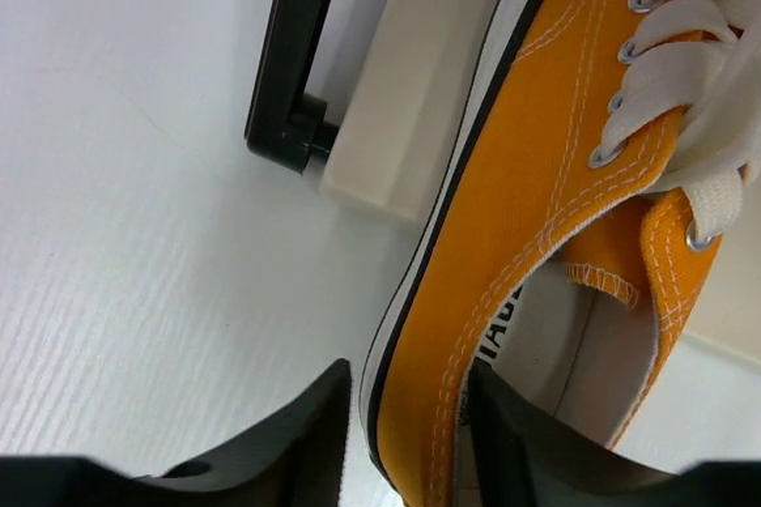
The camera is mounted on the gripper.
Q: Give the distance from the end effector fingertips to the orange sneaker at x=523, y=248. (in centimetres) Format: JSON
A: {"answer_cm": 5.8}
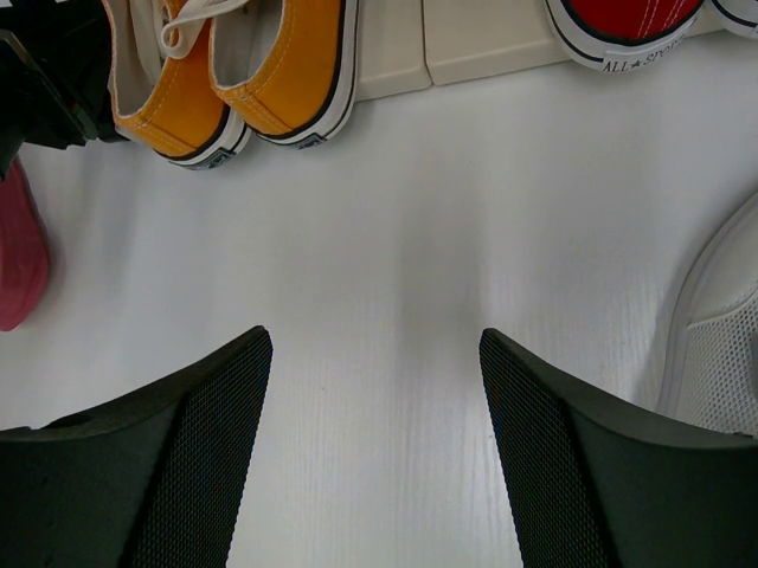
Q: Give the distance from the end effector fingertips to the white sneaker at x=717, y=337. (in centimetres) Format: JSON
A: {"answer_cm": 15.8}
